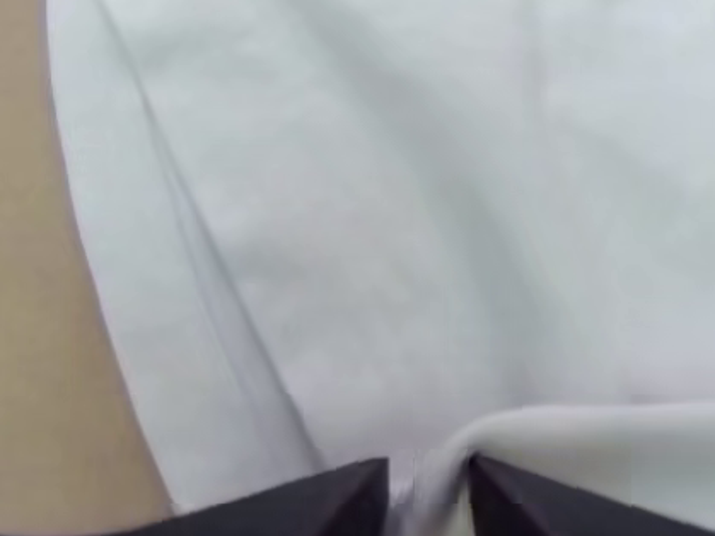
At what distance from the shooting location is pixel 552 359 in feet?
0.480

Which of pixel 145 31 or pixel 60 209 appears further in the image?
pixel 145 31

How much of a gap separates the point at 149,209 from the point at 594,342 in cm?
12.7

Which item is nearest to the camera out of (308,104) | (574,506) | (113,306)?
(574,506)

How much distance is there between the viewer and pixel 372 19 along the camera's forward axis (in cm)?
18.3

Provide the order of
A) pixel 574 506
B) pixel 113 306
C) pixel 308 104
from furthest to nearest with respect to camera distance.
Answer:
pixel 308 104 → pixel 113 306 → pixel 574 506

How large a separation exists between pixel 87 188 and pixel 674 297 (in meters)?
0.174

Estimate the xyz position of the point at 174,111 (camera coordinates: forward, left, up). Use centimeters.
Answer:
(16.4, 5.4, 4.6)

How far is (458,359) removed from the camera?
0.144 m

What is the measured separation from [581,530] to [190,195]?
13.2cm

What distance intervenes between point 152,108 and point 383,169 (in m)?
0.071

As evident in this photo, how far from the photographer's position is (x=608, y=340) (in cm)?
15.0

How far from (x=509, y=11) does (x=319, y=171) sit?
0.093 meters

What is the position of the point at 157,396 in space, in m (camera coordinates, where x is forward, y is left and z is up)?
(0.140, 0.051, -0.031)

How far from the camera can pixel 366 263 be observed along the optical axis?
154mm

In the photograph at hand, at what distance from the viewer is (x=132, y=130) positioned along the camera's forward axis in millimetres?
162

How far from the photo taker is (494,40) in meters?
0.183

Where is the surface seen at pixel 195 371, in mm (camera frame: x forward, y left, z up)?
(143, 41, -25)

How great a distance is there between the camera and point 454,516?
0.126m

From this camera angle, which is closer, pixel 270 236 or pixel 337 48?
pixel 270 236

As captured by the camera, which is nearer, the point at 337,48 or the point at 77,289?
the point at 77,289

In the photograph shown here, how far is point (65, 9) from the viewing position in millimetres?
174

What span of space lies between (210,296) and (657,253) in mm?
128
